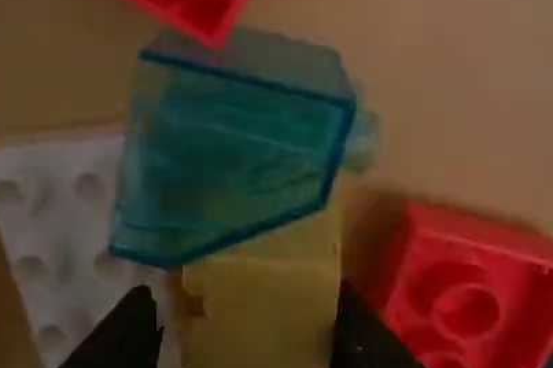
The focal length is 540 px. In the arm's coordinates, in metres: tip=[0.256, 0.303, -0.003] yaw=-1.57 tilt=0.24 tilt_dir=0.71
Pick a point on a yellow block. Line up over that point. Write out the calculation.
Yellow block: at (262, 350)
Where the gripper would land: (239, 310)
Offset right in the image ≈ 0.005 m
Offset up in the image ≈ 0.002 m
Image right, in the arm's axes = (cos(yaw), sin(yaw)) = (cos(-1.57), sin(-1.57)) = (0.001, -1.000)
Image up, in the arm's axes = (-sin(yaw), cos(yaw)) = (1.000, 0.001)
Move = offset right × image right + offset up × image up = 0.005 × (0.001, -1.000) + 0.002 × (1.000, 0.001) = (0.002, -0.005) m
Target = tip + move = (0.256, 0.303) + (0.002, -0.005) = (0.258, 0.298) m
Length of the move = √(0.002² + (-0.005)²) = 0.005 m
Already lined up (within 0.02 m)? 0.005 < 0.02, so yes
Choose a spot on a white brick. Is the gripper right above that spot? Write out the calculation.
White brick: at (48, 221)
Where the gripper would land: (239, 310)
Offset right in the image ≈ -0.043 m
Offset up in the image ≈ 0.007 m
Image right, in the arm's axes = (cos(yaw), sin(yaw)) = (cos(-1.57), sin(-1.57)) = (0.001, -1.000)
Image up, in the arm's axes = (-sin(yaw), cos(yaw)) = (1.000, 0.001)
Move = offset right × image right + offset up × image up = -0.043 × (0.001, -1.000) + 0.007 × (1.000, 0.001) = (0.007, 0.043) m
Target = tip + move = (0.256, 0.303) + (0.007, 0.043) = (0.263, 0.346) m
Length of the move = √(0.007² + 0.043²) = 0.044 m
Lined up (within 0.02 m)? 0.044 ≥ 0.02, so no
